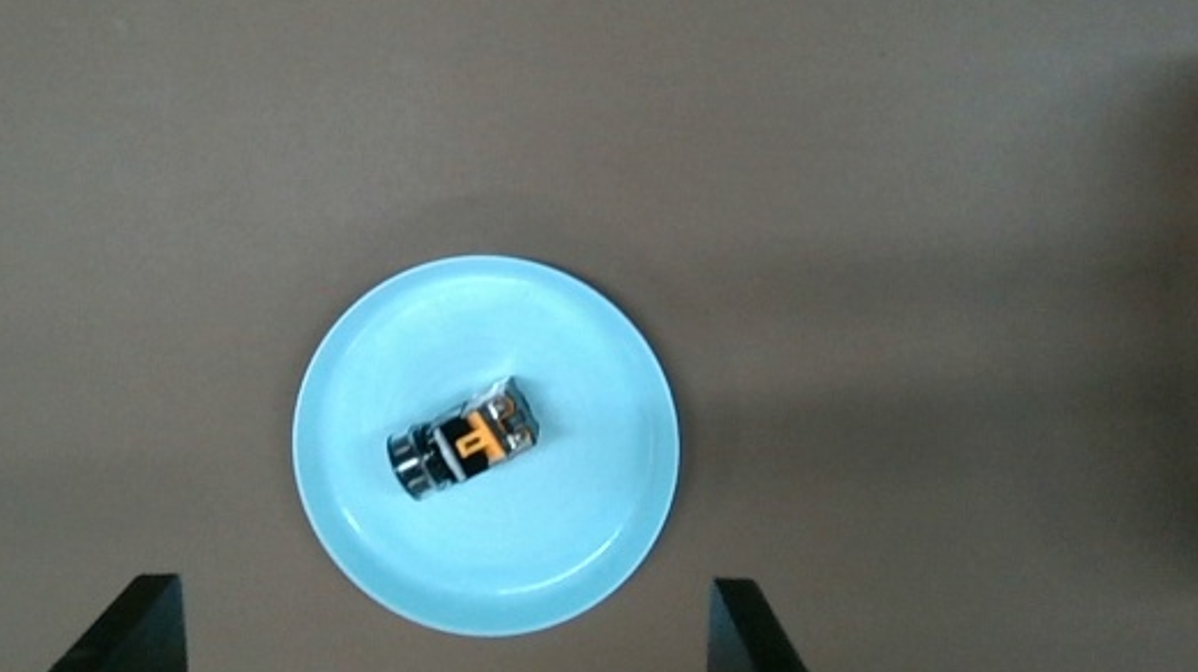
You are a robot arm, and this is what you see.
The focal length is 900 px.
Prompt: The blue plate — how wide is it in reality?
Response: approx. 18.6 centimeters

